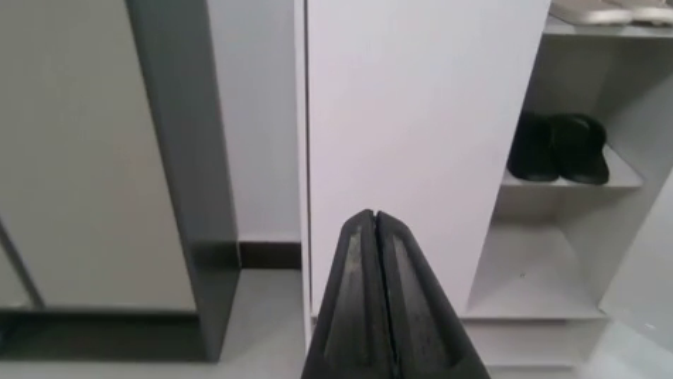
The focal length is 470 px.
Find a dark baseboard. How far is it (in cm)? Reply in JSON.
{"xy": [265, 255], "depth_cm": 96.8}
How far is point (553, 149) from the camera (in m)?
0.673
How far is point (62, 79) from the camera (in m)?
0.497
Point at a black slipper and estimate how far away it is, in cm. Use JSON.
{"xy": [580, 133], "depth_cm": 69.0}
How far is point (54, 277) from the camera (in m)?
0.674
